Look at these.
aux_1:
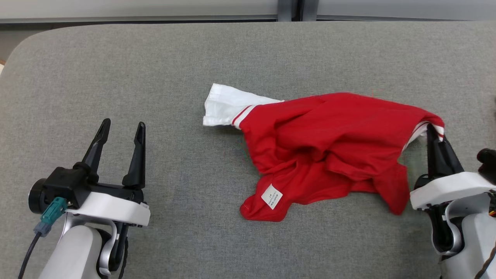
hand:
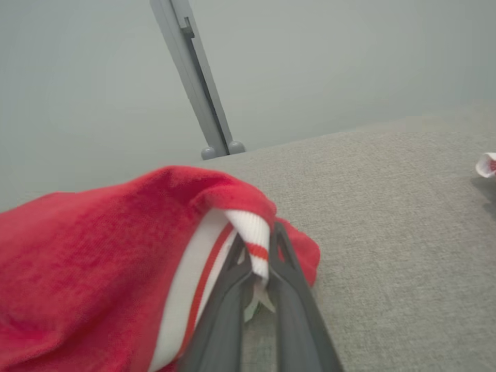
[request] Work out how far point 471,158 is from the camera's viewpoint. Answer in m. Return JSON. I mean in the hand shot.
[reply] {"value_m": 0.205}
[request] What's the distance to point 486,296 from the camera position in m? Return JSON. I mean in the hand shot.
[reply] {"value_m": 0.115}
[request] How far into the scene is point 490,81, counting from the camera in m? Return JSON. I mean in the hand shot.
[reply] {"value_m": 0.543}
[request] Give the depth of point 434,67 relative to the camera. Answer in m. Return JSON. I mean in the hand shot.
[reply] {"value_m": 0.534}
